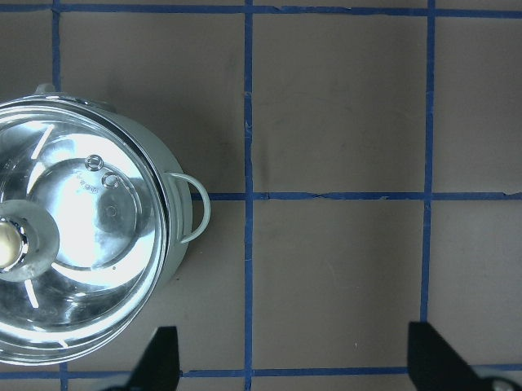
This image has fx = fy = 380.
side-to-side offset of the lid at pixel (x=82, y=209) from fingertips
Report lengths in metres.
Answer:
Looks like 0.224 metres to the left.
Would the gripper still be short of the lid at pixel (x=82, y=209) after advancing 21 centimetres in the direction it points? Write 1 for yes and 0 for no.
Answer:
1
